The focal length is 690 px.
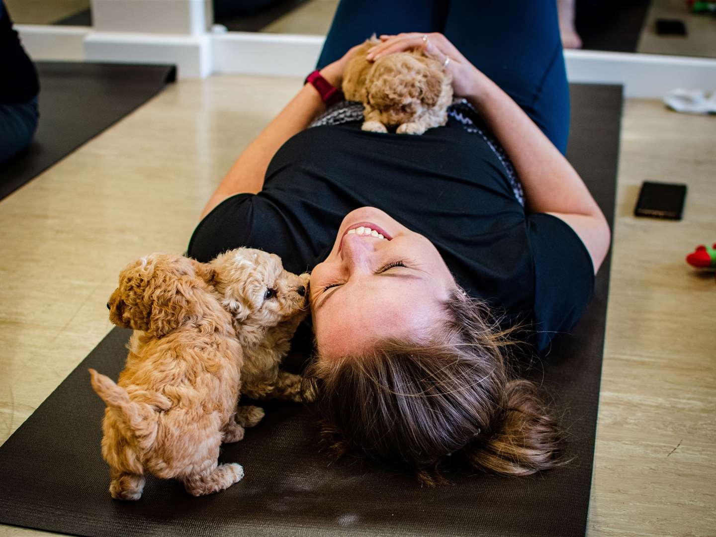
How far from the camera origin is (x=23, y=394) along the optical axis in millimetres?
1583

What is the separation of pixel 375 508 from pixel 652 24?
11.5ft

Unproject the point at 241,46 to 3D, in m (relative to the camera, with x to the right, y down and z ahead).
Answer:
(-0.69, -1.30, 4.04)

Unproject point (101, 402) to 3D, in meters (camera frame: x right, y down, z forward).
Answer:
(-0.57, 0.30, 1.53)

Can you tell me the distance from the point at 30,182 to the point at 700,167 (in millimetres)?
2746

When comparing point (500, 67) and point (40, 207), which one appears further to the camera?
point (40, 207)

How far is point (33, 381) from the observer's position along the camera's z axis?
1625mm

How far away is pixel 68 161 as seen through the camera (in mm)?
2850

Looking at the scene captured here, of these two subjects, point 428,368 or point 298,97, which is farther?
point 298,97

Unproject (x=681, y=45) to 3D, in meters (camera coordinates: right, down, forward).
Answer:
(1.76, -1.21, 3.78)

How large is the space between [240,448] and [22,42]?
373 cm

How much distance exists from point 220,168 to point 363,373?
1851mm

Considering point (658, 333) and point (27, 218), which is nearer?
point (658, 333)

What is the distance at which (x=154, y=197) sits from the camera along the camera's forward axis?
8.50 feet

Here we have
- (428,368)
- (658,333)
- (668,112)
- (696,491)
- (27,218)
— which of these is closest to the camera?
(428,368)

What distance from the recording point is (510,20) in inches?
81.3

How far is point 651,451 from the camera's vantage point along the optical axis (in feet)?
4.91

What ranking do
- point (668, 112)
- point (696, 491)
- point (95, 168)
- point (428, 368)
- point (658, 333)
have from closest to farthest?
point (428, 368) → point (696, 491) → point (658, 333) → point (95, 168) → point (668, 112)

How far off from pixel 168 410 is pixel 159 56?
3.31 metres

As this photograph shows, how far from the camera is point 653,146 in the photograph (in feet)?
10.4

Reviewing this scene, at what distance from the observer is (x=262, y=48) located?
13.2 ft

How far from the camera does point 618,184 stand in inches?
110

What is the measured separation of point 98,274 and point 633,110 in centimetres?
285
